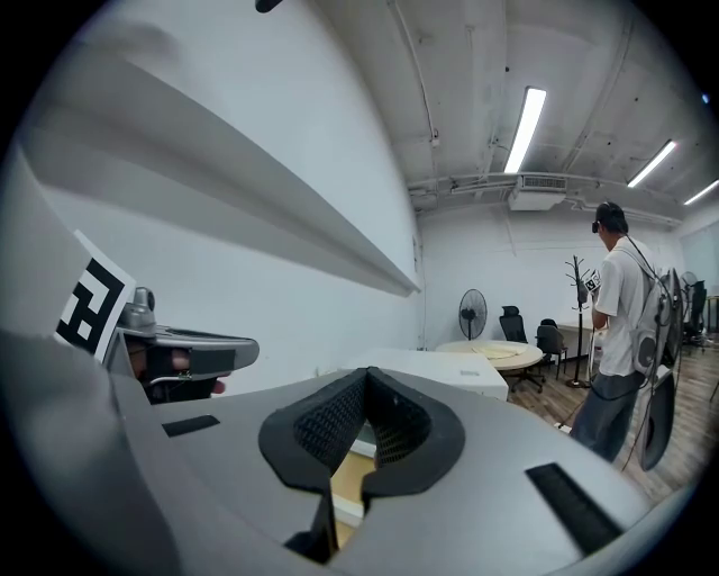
How far away from the viewer does pixel (280, 146) sit (cm)? Reply in plain English.

It's 28.7 cm away.

Order pixel (210, 289) and pixel (253, 323) by distance to the camera: which is closest? Reply in plain English.

pixel (210, 289)

Report the depth value at pixel (439, 222). Use cm. Reply in plain English.

Around 304.4 cm.

What is the Euclidean distance between pixel (253, 323) and the oven near (438, 370) (cm)? Reply in plain English.

roughly 50.8 cm

When you look at this photo, can you tell me which of the two, pixel (448, 203) or the oven near (438, 370), is positioned farther away from the camera that took it? Reply in plain English.

pixel (448, 203)

how much deeper in the frame is pixel (308, 293) than pixel (266, 206)
Use cm. Reply in plain English.

16.9 cm.

Pixel (280, 146) from pixel (308, 293), distance (cm)? Reply in plain English.

Around 46.1 cm.

How far does pixel (439, 222) sit from pixel (266, 206) (cm)? Reply in plain English.

Estimated: 328.7 cm.

